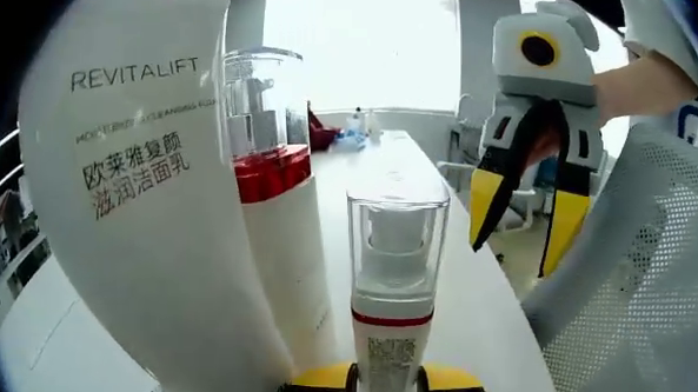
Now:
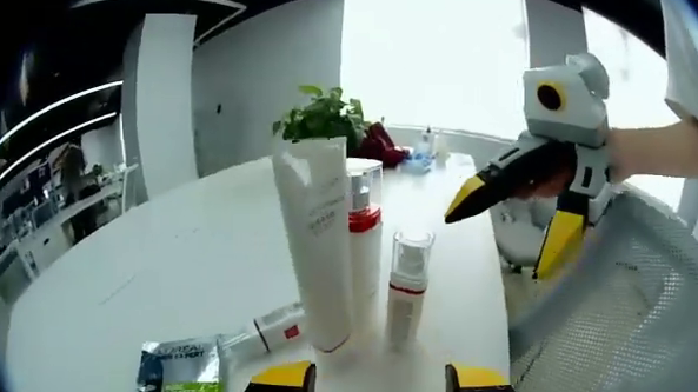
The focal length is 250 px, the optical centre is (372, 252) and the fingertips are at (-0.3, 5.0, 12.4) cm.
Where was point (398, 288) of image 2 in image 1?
[381, 322]
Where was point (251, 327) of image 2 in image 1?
out of view
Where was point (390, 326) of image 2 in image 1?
[368, 376]
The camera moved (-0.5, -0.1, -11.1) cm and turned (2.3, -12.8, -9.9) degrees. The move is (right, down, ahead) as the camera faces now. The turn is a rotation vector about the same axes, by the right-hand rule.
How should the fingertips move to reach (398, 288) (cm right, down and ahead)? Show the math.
In image 1: (381, 322)
Lens distortion: small
With the camera's turn undone = (381, 322) rotated by (-2.3, 12.8, 9.9) degrees = (425, 341)
Disparity in y = 341 - 288 = 53 px
Pixels from centre = 341 - 252 = 89 px
Depth = (focal length * move down - pixels from centre * move ahead) / disparity = (250 * (-0.1) - 89 * (-11.1)) / 53 = (-25 - (-987.9)) / 53 = 962.9 / 53 = 18.2 cm
Right of the camera = (x - centre x) * depth / focal length = (398 - 372) * 18.2 / 250 = 1.9 cm
Down from the camera = (y - centre y) * depth / focal length = (288 - 252) * 18.2 / 250 = 2.6 cm
Offset = (right, down, depth) - fingertips = (1.9, 2.6, 18.2) - (-0.3, 5.0, 12.4) = (2.2, -2.4, 5.8) cm
Would closing now pinch that exact spot? no
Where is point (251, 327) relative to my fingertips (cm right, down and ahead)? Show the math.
In image 1: out of view, so can't triangulate
Depth by eye ≈ 21.3 cm
Right of the camera ≈ -11.6 cm
Down from the camera ≈ 7.2 cm
Offset = (right, down, depth) - fingertips = (-11.6, 7.2, 21.3) - (-0.3, 5.0, 12.4) = (-11.3, 2.2, 8.9) cm
Would closing now pinch that exact spot? no
